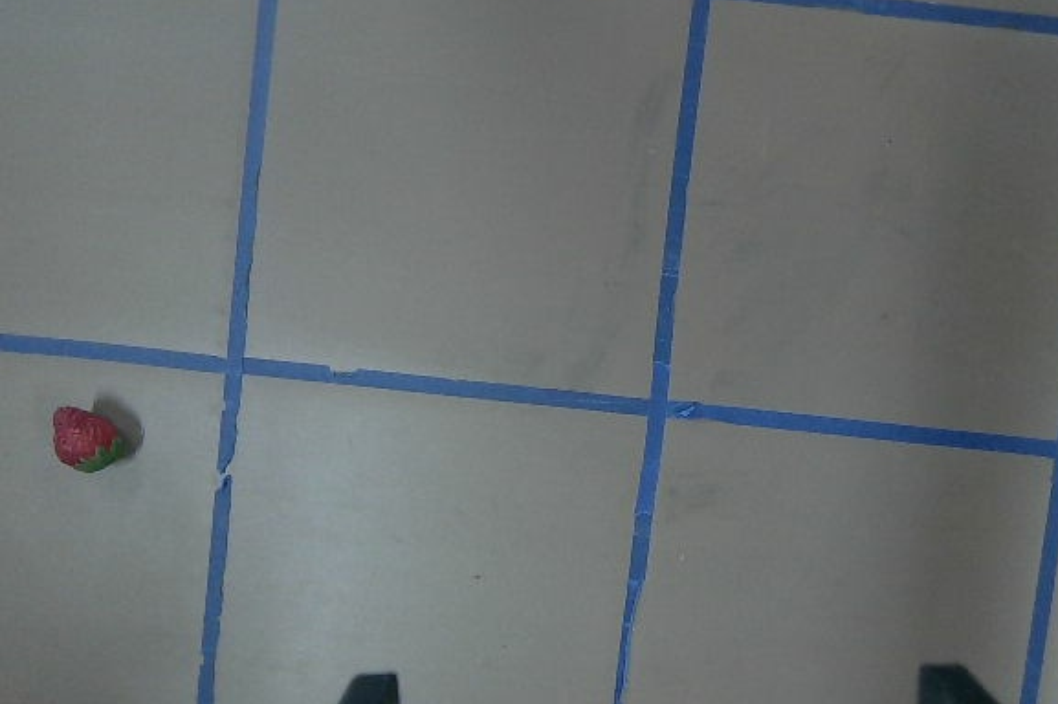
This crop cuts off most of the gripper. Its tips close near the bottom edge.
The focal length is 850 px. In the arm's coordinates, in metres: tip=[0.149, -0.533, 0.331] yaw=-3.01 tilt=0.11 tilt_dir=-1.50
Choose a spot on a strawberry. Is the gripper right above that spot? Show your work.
Strawberry: pixel (87, 444)
Where the gripper would land: (614, 489)
Offset right in the picture ~ -0.285 m
Offset up in the picture ~ 0.034 m
Picture right, in the arm's axes = (cos(yaw), sin(yaw)) = (cos(-3.01), sin(-3.01)) = (-0.991, -0.131)
Picture up, in the arm's axes = (-sin(yaw), cos(yaw)) = (0.131, -0.991)
Move = offset right * picture right + offset up * picture up = -0.285 * (-0.991, -0.131) + 0.034 * (0.131, -0.991) = (0.287, 0.004) m
Target = tip + move = (0.149, -0.533) + (0.287, 0.004) = (0.436, -0.529) m
Length of the move = sqrt(0.287**2 + 0.004**2) = 0.287 m
Lined up (within 0.02 m)? 0.287 >= 0.02, so no
